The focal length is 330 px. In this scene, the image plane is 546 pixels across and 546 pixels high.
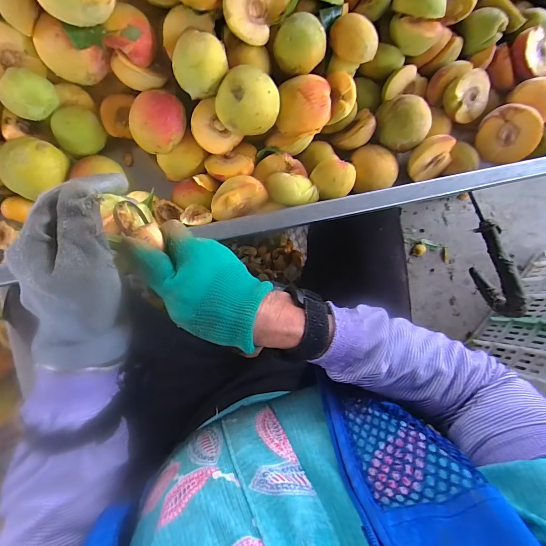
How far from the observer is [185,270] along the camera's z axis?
238 mm

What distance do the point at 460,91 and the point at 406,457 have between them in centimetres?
41.0

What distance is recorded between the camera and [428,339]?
0.950 ft

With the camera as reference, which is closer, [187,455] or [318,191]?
[187,455]

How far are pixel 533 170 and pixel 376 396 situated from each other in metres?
0.353

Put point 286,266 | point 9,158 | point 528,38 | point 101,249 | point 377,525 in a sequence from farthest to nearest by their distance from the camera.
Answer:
point 286,266, point 528,38, point 9,158, point 101,249, point 377,525

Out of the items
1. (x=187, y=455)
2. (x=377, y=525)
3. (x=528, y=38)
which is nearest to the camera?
(x=377, y=525)

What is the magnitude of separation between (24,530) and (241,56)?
45.7cm

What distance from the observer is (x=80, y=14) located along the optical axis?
0.271m

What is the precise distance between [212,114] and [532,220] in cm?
99.6

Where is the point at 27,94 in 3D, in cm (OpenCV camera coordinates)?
(-25.4, -18.5, 32.4)

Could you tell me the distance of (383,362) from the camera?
0.262 meters

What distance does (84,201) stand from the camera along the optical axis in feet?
0.715

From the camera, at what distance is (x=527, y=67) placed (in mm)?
405

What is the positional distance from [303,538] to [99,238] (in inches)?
8.78

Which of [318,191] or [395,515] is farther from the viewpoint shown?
[318,191]

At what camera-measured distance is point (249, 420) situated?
11.08 inches

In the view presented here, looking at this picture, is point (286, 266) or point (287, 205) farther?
point (286, 266)

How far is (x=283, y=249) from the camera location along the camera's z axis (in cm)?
69.4

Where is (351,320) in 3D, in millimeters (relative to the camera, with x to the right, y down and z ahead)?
(64, 38, 272)

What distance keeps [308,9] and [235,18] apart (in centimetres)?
10.7

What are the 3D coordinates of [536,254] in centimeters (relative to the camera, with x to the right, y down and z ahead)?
(74.4, -5.6, 94.1)

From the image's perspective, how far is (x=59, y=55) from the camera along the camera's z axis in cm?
31.2
